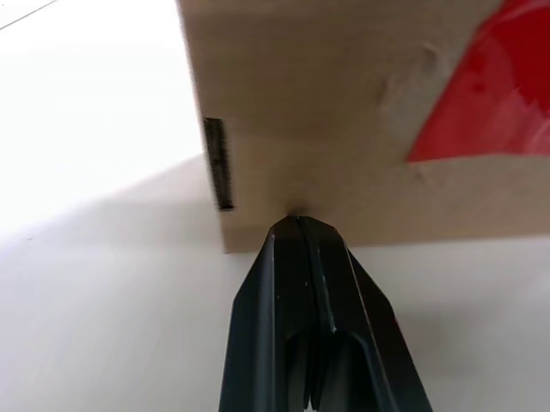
Question: camera to pixel 310,227 distance pls
a. 4 cm b. 8 cm
Answer: b

Question: Along the viewing direction, how far away is pixel 353,196?
a. 8 cm b. 17 cm
Answer: a

Question: Give me the range from the camera to pixel 212,106.
a. 11 cm b. 6 cm
Answer: b

Question: How far from the camera would you say pixel 394,178 is?
a. 12 cm b. 8 cm
Answer: b

Question: Distance of pixel 315,303 from the lens?
a. 4 cm b. 3 cm c. 6 cm
Answer: c

